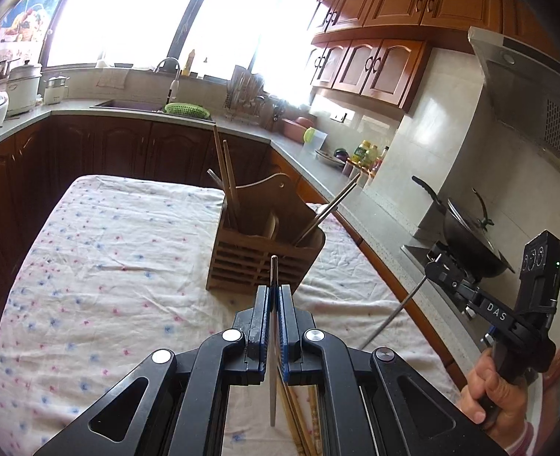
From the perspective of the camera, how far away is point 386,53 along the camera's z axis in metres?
0.848

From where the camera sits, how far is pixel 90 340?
0.573 ft

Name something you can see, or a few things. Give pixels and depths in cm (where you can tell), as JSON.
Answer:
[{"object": "floral white cloth", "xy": [96, 279], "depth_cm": 24.5}, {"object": "wok", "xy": [470, 234]}, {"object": "metal chopstick", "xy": [272, 271], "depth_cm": 13.4}, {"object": "slatted wooden utensil holder", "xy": [261, 246], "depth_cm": 29.7}]

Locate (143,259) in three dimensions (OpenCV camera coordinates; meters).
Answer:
(-0.220, 0.049, 0.318)

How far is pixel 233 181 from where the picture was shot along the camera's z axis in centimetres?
27.5

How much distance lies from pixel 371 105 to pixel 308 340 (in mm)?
1419

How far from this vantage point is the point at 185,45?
126.7cm

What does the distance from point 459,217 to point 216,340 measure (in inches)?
28.31

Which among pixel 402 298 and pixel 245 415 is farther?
pixel 402 298

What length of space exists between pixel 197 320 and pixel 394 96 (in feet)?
3.709

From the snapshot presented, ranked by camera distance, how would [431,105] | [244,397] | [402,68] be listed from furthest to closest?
[402,68], [431,105], [244,397]

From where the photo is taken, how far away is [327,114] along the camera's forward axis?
172.9 centimetres

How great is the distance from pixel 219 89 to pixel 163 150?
723 mm

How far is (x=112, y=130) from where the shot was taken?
0.914 meters

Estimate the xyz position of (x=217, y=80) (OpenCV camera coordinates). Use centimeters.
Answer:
(-48.7, -118.5, 149.8)

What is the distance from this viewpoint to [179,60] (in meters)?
1.304

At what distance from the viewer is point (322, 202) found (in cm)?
84.5

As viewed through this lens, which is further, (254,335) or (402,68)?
(402,68)
